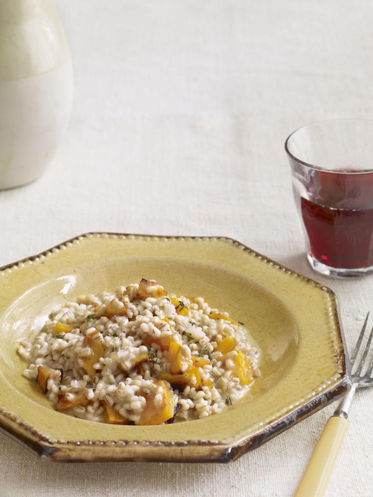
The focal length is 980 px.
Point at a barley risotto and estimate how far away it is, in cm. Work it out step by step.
Pixel: (141, 357)
Edge pixels: (18, 351), (258, 358)
Size in the image = √((258 - 18)² + (358 - 351)²) = 240 px
Actual size ≈ 16.8 cm
Distance = focal length × actual size / size in the image = 980 × 16.8 / 240 = 68.6 cm
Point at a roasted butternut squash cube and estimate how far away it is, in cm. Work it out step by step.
Pixel: (157, 409)
Edge pixels: (147, 425), (168, 388)
Size in the image = √((168 - 147)² + (425 - 388)²) = 43 px
Actual size ≈ 2.7 cm
Distance = focal length × actual size / size in the image = 980 × 2.7 / 43 = 61.5 cm
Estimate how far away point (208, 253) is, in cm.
80.8
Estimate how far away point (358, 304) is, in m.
0.808
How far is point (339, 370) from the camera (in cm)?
65.1
